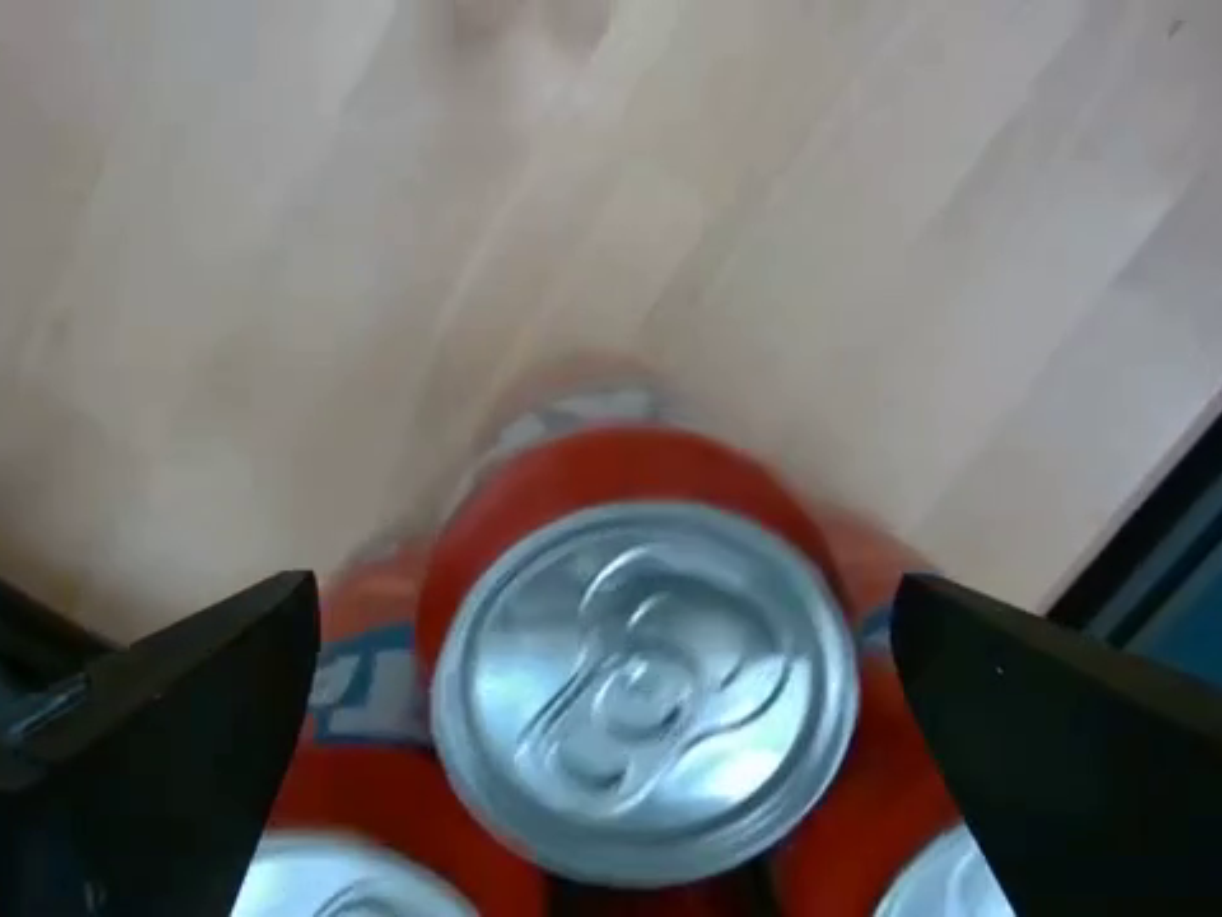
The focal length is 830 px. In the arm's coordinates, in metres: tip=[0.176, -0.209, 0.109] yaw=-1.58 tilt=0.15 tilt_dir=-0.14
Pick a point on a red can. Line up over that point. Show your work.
Red can: pixel (637, 668)
Spot straight below the gripper: (577, 602)
Gap right in the picture ~ 0.008 m
Gap up in the picture ~ -0.009 m
Picture right, in the arm's axes = (cos(yaw), sin(yaw)) = (cos(-1.58), sin(-1.58)) = (-0.009, -1.000)
Picture up, in the arm's axes = (-sin(yaw), cos(yaw)) = (1.000, -0.009)
Move = gap right * picture right + gap up * picture up = 0.008 * (-0.009, -1.000) + (-0.009) * (1.000, -0.009) = (-0.009, -0.008) m
New position = tip + move = (0.176, -0.209) + (-0.009, -0.008) = (0.167, -0.217) m
Length of the move = sqrt((-0.009)**2 + (-0.008)**2) = 0.012 m
Lined up before moving (within 0.02 m)? 0.012 < 0.02, so yes
